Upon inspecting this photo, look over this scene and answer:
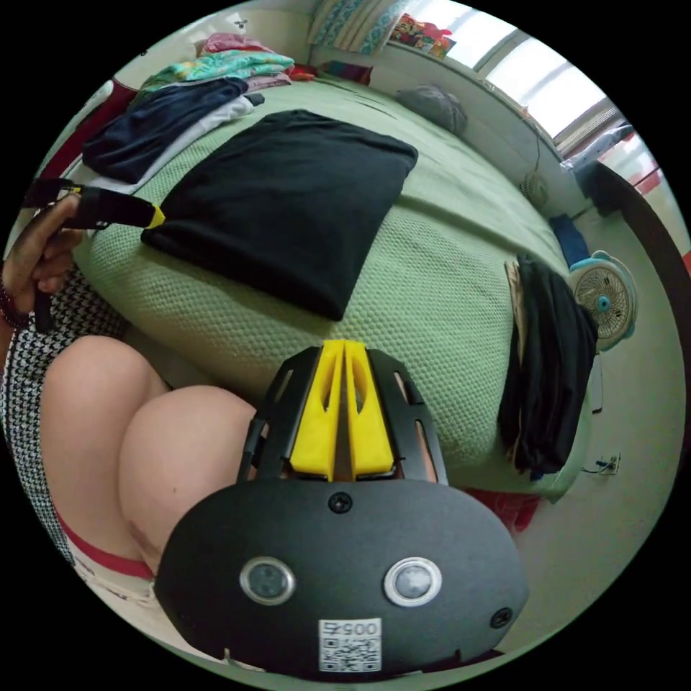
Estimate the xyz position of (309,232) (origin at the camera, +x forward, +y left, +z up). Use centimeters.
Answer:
(17.1, 3.8, 11.3)

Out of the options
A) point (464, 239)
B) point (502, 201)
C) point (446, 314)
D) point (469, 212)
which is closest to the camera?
point (446, 314)

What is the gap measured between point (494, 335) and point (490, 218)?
0.300 m

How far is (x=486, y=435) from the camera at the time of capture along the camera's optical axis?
195 mm

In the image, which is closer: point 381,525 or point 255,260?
point 381,525

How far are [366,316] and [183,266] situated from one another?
184mm

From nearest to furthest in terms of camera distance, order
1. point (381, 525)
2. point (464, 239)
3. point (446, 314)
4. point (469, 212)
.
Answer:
point (381, 525) < point (446, 314) < point (464, 239) < point (469, 212)

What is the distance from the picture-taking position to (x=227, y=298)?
0.490 feet

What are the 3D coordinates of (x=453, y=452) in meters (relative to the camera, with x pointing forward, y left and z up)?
(0.192, -0.117, -0.114)

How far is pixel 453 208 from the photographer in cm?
27.2

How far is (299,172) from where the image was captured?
0.180m

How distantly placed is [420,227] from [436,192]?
0.439 ft

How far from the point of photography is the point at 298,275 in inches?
6.33

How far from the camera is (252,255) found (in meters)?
0.153

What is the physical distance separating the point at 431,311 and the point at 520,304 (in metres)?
0.182

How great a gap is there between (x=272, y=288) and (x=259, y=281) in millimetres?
14

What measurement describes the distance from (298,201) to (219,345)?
16.0 cm

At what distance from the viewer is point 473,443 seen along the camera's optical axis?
19.3cm

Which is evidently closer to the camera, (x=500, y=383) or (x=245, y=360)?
(x=245, y=360)

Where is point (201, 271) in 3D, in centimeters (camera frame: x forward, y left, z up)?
(14.9, 13.6, 7.3)

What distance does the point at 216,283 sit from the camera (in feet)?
0.491

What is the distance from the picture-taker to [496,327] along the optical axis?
0.231 meters

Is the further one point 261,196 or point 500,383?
point 500,383
